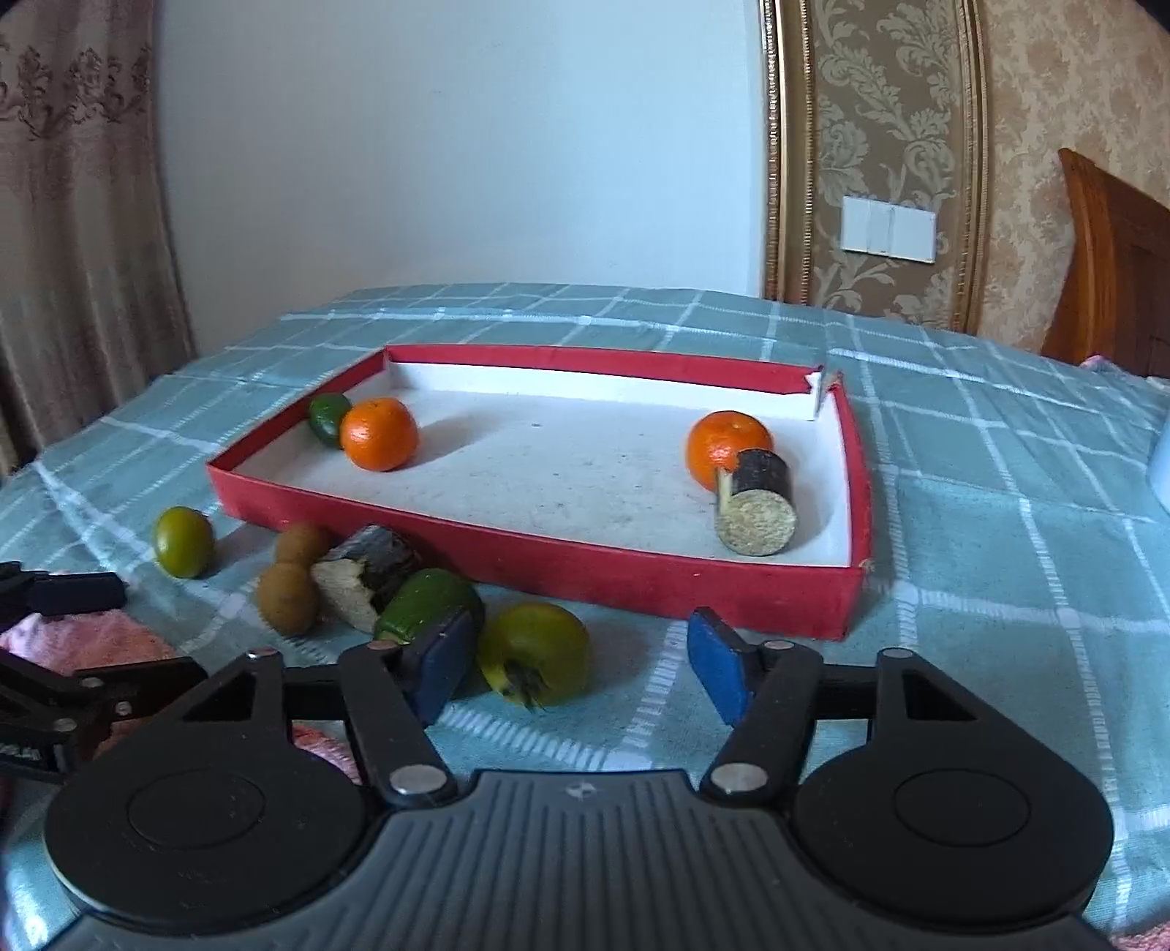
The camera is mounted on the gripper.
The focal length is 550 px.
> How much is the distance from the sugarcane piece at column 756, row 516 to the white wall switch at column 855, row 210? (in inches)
About 29.9 in
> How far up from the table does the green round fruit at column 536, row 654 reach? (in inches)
About 1.1 in
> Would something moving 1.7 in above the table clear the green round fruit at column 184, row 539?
Yes
